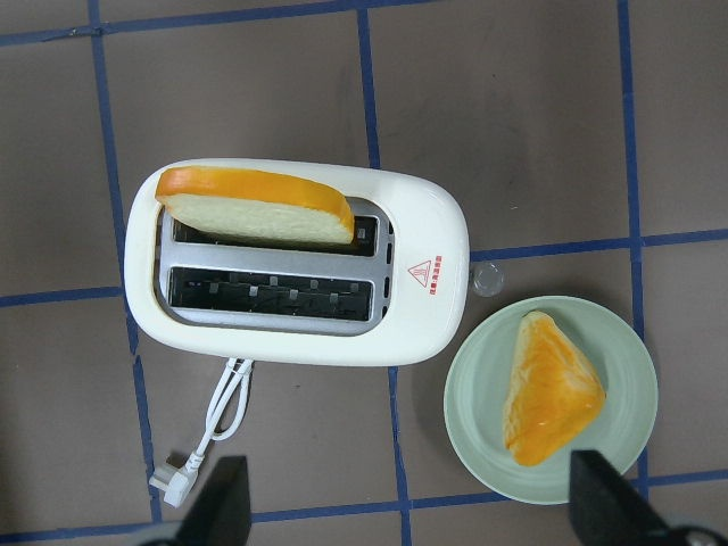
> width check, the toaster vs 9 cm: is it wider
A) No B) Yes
B) Yes
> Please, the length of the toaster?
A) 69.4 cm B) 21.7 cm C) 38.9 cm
B) 21.7 cm
